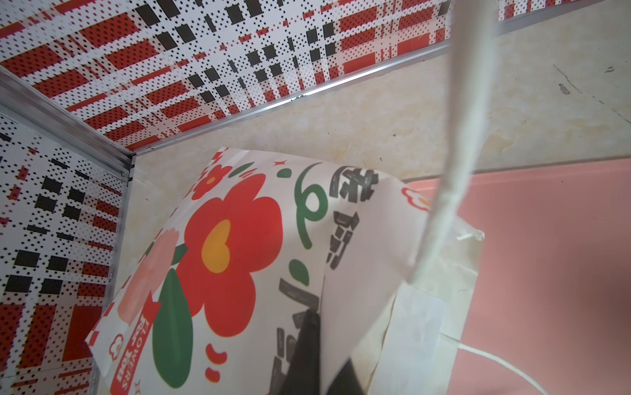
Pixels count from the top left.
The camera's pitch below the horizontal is 63°.
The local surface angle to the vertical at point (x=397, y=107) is 90°.
